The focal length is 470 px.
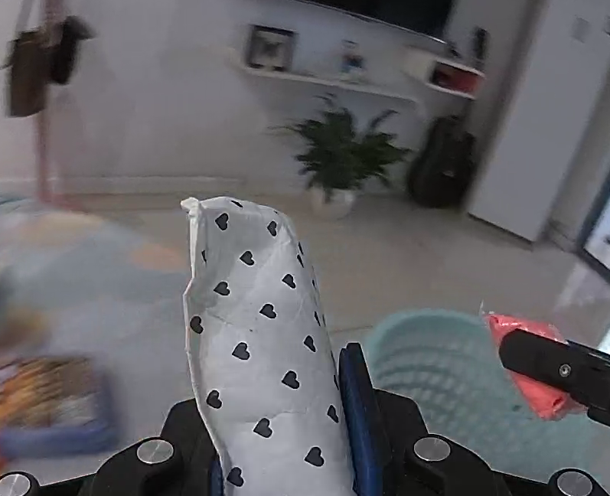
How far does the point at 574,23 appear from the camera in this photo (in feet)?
6.124

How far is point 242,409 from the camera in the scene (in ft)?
0.280

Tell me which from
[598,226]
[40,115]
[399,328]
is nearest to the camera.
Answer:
[399,328]

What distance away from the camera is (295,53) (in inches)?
71.52

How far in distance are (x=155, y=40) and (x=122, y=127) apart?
0.360 m

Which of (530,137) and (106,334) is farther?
(530,137)

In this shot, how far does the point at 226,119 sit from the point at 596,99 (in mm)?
1838

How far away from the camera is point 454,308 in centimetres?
176.1

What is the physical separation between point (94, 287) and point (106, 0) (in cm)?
148.8

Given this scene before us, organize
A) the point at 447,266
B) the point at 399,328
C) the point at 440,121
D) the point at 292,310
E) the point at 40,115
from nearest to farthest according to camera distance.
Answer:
the point at 292,310 < the point at 399,328 < the point at 40,115 < the point at 447,266 < the point at 440,121

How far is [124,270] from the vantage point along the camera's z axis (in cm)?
33.6

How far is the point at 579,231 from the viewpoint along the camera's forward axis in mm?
2495

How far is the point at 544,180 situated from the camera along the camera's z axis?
7.477ft

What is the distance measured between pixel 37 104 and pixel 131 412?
4.203 feet

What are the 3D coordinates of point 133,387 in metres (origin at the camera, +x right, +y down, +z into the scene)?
(-0.099, 0.081, 0.253)

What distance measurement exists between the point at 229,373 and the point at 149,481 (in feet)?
0.091

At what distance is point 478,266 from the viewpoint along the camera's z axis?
82.98 inches

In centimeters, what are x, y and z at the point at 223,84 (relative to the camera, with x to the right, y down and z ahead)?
(-31.8, -64.4, 176.4)

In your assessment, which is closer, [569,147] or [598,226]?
[569,147]

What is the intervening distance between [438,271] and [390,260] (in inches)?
8.85

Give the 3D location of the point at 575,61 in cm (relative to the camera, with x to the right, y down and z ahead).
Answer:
(136.0, -93.1, 195.1)

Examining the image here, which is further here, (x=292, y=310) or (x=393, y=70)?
(x=393, y=70)

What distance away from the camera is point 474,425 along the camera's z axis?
0.578 meters
